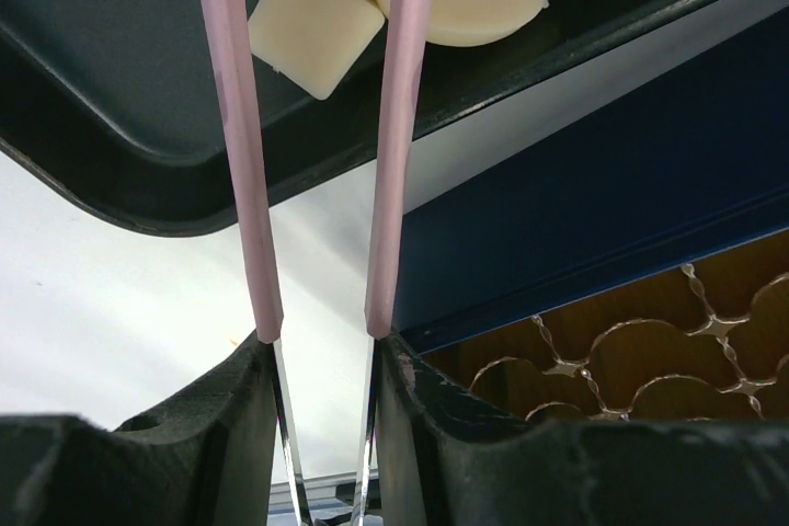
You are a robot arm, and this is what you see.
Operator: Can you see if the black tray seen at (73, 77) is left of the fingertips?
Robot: yes
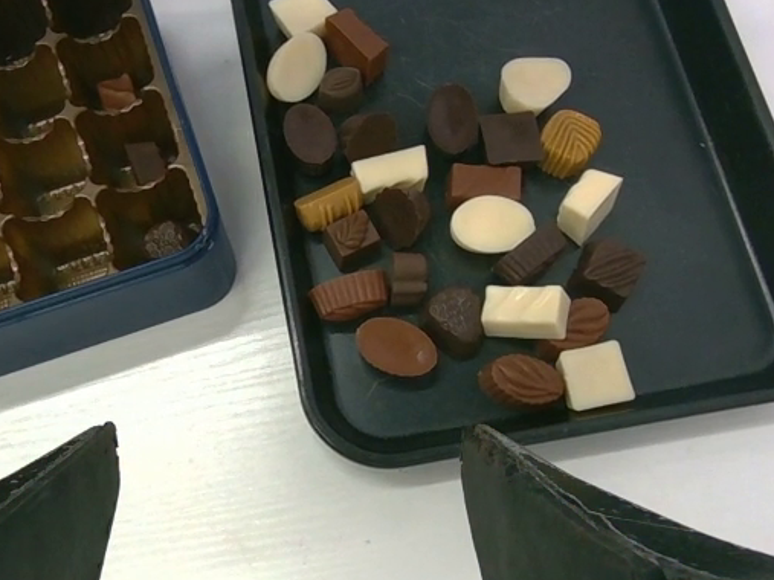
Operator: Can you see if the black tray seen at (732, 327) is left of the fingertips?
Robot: no
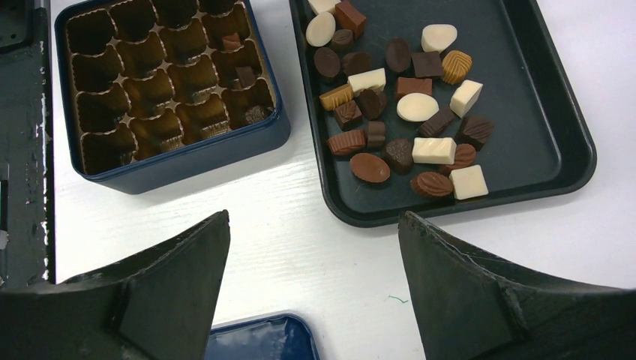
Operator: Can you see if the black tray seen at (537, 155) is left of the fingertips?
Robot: no
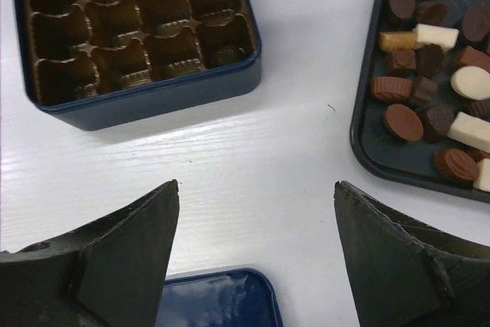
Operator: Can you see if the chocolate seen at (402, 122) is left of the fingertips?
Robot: no
